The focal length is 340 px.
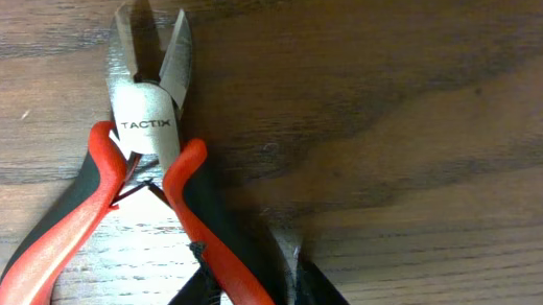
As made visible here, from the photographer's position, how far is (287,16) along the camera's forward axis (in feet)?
0.24

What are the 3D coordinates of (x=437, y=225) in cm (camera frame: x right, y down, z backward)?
(4.4, 1.9, -9.1)

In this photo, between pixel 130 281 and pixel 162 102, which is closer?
pixel 162 102

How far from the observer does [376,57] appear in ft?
0.25

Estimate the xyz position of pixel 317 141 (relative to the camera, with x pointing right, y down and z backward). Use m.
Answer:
(0.011, -0.003, -0.082)

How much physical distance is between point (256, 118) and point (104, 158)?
36mm

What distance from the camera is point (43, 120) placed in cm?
7.8

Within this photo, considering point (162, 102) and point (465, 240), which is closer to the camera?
point (162, 102)

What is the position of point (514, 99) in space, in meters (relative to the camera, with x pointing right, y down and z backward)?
(0.055, -0.012, -0.080)

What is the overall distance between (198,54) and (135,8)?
0.62 inches

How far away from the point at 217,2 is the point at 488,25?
5.7 cm

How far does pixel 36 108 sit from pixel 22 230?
0.120ft

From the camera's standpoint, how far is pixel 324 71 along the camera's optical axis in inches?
3.00

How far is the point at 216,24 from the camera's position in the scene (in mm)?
72

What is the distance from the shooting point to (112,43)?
72mm

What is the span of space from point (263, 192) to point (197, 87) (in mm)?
31

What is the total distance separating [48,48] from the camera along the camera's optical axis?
73 mm

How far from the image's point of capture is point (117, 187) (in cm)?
7.8

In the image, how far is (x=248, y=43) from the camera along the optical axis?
0.242 feet

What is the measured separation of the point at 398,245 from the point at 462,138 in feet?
0.11
